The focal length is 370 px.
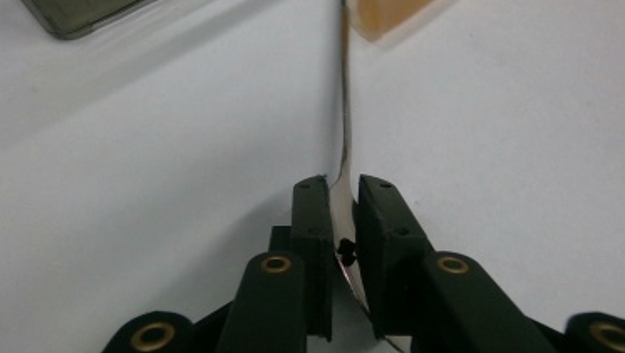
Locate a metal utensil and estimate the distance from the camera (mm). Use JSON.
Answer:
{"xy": [342, 109], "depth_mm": 140}

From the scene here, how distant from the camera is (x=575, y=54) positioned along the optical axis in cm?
16.0

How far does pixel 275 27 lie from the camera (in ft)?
0.51

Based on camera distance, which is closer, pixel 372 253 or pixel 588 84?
pixel 372 253

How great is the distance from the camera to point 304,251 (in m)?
0.08

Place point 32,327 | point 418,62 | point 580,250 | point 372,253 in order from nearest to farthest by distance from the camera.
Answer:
point 372,253 → point 32,327 → point 580,250 → point 418,62

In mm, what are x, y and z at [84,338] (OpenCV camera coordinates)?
(-66, 47, 103)

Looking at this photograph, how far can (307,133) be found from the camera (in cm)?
13.5

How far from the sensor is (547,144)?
140 mm

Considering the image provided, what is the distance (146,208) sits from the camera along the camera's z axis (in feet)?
0.39

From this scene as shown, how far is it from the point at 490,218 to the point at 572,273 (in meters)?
0.03

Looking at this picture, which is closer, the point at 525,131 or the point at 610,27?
the point at 525,131

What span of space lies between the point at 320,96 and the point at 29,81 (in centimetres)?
11.0

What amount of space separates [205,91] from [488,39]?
12.3 centimetres

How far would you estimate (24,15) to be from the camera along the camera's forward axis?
14.7 cm

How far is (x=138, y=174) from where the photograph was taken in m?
0.12

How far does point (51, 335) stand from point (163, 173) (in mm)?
58

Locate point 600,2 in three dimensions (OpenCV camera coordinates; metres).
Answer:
(0.136, -0.082, 0.174)
